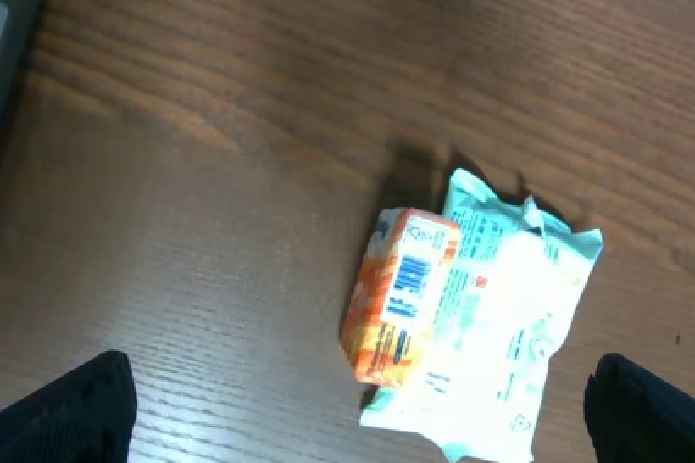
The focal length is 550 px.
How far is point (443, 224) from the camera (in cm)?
23.3
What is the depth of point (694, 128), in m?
0.31
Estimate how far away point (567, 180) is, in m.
0.30
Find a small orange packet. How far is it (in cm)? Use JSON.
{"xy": [389, 326], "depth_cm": 22.9}
